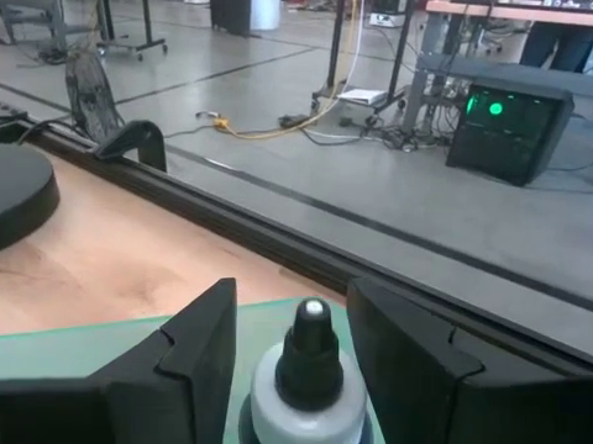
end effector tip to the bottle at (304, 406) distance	3.1 cm
